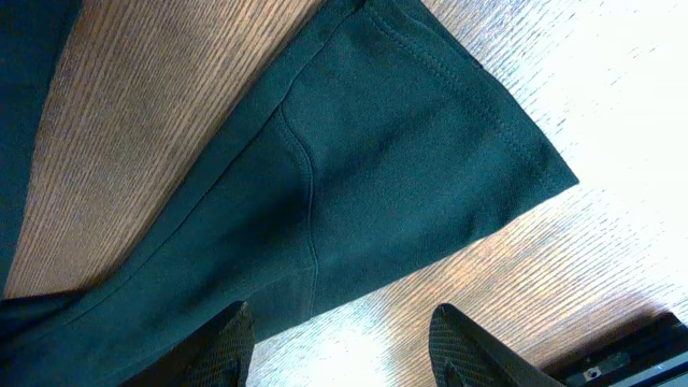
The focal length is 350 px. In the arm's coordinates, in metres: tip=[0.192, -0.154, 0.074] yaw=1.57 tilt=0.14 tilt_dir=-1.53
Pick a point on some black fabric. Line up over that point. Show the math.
Black fabric: pixel (378, 156)
Where the gripper would land: (365, 192)
Gap right in the picture ≈ 0.005 m
Gap up in the picture ≈ 0.018 m
Picture right, in the arm's axes = (cos(yaw), sin(yaw)) = (cos(1.57), sin(1.57)) = (0.001, 1.000)
Picture up, in the arm's axes = (-sin(yaw), cos(yaw)) = (-1.000, 0.001)
Move = gap right × picture right + gap up × picture up = 0.005 × (0.001, 1.000) + 0.018 × (-1.000, 0.001) = (-0.018, 0.005) m
Goal = tip + move = (0.192, -0.154) + (-0.018, 0.005) = (0.174, -0.149) m
Distance to move = √((-0.018)² + 0.005²) = 0.019 m
Already lined up (within 0.02 m)? 0.019 < 0.02, so yes
